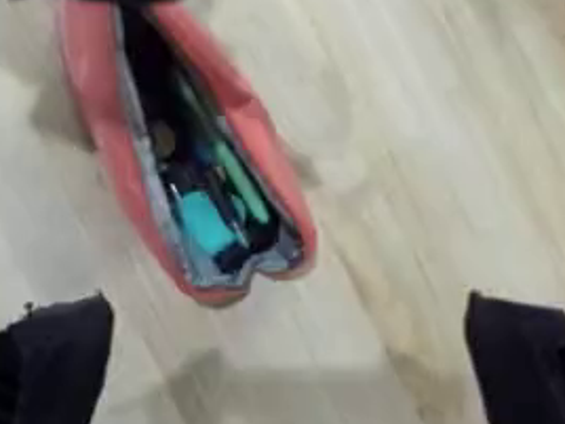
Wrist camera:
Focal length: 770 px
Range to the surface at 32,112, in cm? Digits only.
50.1
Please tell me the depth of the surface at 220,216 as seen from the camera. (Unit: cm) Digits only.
47.1
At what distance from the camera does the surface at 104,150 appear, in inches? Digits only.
16.9
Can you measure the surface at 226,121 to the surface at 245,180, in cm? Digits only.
4.6
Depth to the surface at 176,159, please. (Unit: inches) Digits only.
18.7
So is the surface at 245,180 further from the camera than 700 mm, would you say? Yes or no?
no
